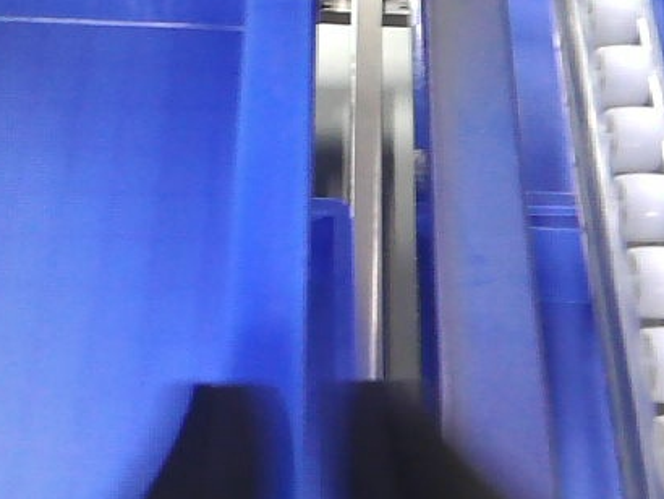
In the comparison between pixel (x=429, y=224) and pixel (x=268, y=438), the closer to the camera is pixel (x=268, y=438).
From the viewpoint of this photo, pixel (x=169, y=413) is 29.1 cm away.
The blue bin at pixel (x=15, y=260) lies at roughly 30.9 cm from the camera.
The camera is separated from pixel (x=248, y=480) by 8.8 cm.
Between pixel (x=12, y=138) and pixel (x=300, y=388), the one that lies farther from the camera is pixel (x=12, y=138).
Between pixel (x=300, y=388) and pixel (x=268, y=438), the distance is 5.6 cm.
